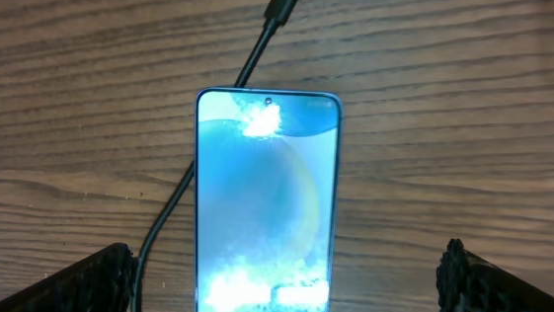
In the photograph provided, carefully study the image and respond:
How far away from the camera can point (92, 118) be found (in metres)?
0.185

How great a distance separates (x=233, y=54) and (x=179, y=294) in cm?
14.3

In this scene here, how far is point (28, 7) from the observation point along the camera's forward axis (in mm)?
180

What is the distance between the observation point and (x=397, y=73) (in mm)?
168

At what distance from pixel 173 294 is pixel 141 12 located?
0.533 feet

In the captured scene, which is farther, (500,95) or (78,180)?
(78,180)

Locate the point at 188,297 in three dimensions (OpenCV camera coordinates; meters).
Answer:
(-0.053, 0.084, 0.195)

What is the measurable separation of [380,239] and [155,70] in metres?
0.157

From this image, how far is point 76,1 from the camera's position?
0.581ft

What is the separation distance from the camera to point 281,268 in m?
0.176

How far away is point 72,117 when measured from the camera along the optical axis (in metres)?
0.186

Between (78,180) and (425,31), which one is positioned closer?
(425,31)

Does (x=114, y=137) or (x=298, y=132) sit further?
(x=114, y=137)

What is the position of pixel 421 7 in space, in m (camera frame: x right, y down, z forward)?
(0.076, -0.078, 0.162)

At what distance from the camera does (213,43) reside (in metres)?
0.174

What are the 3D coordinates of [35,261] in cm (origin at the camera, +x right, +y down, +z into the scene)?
(-14.5, 6.3, 20.0)

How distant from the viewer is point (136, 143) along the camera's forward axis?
0.605 feet

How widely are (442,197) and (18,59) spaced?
0.250 m

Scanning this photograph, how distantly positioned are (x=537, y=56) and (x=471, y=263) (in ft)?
0.467

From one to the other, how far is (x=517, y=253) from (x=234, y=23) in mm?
204

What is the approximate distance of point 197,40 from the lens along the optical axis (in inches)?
6.86
